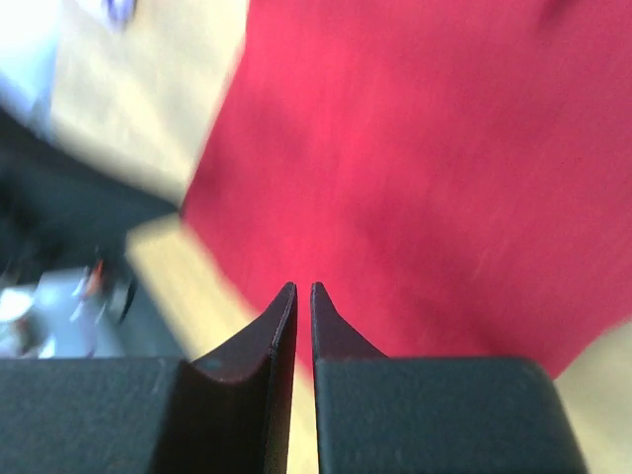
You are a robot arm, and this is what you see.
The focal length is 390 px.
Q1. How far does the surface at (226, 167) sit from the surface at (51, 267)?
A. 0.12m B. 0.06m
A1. A

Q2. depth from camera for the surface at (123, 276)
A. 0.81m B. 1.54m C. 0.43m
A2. C

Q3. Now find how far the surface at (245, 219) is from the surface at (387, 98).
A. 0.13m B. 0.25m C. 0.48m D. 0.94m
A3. A

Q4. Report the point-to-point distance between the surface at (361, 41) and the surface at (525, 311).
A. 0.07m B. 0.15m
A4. B

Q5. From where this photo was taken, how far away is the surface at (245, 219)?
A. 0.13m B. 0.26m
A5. B

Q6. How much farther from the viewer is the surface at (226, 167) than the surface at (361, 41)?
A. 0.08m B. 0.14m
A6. A

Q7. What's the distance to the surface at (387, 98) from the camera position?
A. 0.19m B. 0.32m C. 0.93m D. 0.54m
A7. A

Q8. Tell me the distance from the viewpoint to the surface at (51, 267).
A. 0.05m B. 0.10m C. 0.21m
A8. C

